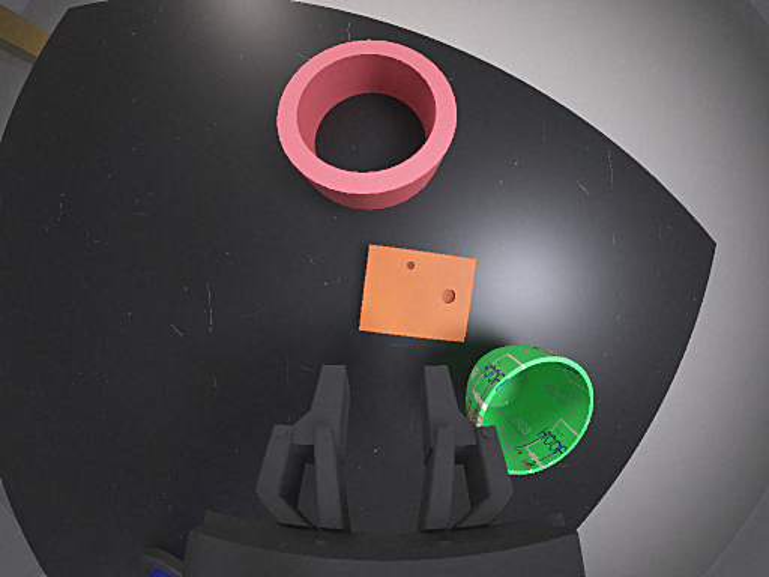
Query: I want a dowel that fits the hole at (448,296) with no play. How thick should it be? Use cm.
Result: 0.9 cm
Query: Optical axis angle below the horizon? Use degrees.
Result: 85°
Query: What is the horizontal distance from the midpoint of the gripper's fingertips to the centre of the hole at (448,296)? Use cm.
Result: 4.9 cm
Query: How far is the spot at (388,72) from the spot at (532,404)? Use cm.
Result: 24.0 cm
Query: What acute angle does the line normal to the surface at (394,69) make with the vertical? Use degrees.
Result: 90°
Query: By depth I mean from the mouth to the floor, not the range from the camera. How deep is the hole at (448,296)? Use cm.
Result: 0.5 cm
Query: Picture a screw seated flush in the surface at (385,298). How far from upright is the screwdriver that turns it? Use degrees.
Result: 0°
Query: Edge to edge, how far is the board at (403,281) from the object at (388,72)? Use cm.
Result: 2.3 cm
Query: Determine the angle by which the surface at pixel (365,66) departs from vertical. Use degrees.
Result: 0°
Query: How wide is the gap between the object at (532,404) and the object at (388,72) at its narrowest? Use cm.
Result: 10.5 cm
